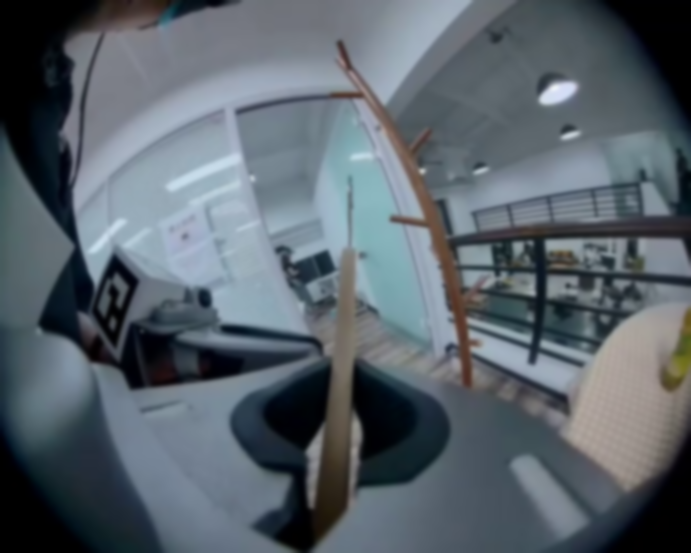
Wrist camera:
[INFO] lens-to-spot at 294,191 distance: 3.90 metres.
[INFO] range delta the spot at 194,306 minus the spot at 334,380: 0.03 metres.
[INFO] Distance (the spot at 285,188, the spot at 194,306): 4.56 metres.
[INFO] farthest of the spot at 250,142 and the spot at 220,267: The spot at 250,142.
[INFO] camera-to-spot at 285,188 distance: 3.82 metres.
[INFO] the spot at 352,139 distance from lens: 1.25 metres.
